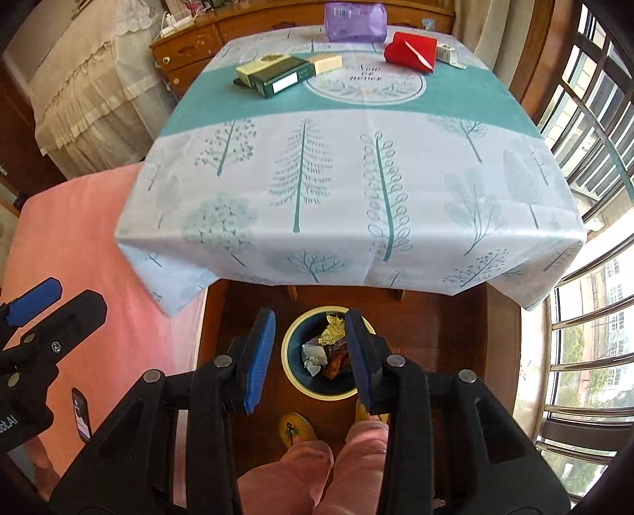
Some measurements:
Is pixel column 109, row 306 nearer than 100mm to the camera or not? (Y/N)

N

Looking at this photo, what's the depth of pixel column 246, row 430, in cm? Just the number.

68.8

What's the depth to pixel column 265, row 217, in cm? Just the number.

23.3

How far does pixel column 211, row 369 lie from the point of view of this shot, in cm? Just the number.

7.3

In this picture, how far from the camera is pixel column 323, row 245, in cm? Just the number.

22.6

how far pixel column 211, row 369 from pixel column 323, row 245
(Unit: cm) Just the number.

16.7

